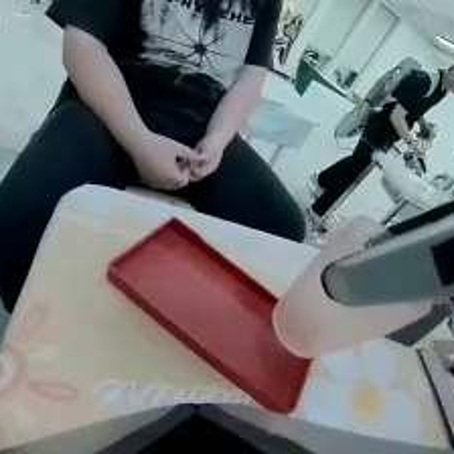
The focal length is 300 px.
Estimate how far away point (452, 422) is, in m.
0.28
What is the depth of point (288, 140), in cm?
181.9
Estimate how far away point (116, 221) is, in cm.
30.7
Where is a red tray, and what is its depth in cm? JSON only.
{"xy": [175, 276], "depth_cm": 28.8}
